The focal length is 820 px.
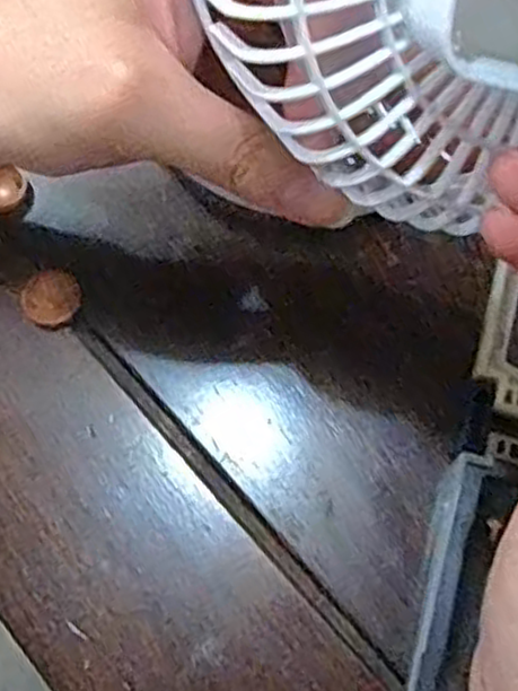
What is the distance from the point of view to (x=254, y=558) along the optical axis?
272mm

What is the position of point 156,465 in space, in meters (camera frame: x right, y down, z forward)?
(-0.036, 0.041, 0.285)

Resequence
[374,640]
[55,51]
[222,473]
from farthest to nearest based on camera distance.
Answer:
1. [222,473]
2. [374,640]
3. [55,51]

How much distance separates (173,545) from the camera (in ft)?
0.904

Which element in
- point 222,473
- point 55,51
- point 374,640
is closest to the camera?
point 55,51

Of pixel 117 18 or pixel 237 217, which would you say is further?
pixel 237 217

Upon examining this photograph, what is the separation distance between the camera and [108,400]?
29.2 centimetres

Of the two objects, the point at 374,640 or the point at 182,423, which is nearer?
the point at 374,640

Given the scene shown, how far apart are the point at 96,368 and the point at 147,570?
7.3cm

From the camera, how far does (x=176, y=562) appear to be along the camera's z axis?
0.898 feet

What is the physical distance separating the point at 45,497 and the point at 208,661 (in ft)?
0.251

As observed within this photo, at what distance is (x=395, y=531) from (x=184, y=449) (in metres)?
0.077

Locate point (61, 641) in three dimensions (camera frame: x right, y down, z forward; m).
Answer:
(-0.063, 0.094, 0.265)

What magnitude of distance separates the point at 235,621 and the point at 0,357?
0.410 feet

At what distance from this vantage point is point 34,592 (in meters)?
0.271

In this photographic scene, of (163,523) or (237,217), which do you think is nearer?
(163,523)

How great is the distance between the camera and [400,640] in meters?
0.256

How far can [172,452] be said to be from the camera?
11.29 inches

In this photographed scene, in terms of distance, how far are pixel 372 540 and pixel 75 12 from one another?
0.591 ft

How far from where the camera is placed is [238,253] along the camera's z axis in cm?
30.8

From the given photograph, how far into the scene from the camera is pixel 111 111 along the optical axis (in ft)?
0.636

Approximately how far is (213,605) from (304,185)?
14.0cm

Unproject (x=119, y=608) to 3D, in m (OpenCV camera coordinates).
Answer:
(-0.045, 0.084, 0.268)
